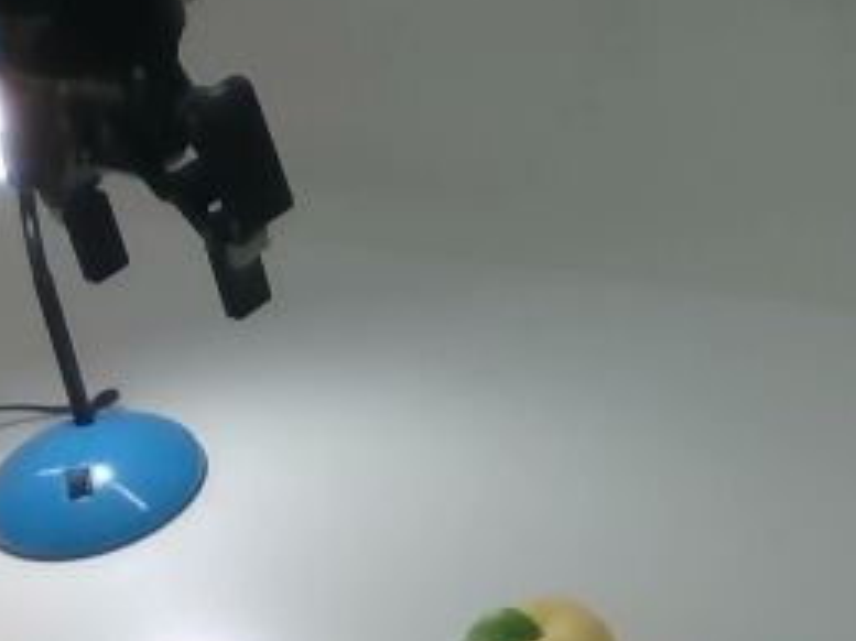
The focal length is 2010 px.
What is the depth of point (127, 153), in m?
0.81
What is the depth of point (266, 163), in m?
0.80
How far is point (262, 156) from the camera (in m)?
0.80
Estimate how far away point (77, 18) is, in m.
0.76
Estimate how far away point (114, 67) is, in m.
0.78
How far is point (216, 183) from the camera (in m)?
0.79
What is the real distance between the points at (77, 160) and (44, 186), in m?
0.02
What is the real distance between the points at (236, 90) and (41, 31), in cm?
7.6
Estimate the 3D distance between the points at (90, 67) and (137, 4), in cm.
3.0
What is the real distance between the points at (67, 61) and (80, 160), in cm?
8.7
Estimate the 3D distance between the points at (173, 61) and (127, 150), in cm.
4.1
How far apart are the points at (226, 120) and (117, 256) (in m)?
0.14
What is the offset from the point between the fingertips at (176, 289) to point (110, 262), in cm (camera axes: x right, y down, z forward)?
-3.4, -1.3, 2.2
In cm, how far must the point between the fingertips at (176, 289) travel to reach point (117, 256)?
4.3
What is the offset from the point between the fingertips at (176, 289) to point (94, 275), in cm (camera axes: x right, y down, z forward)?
-4.0, -0.6, 1.6
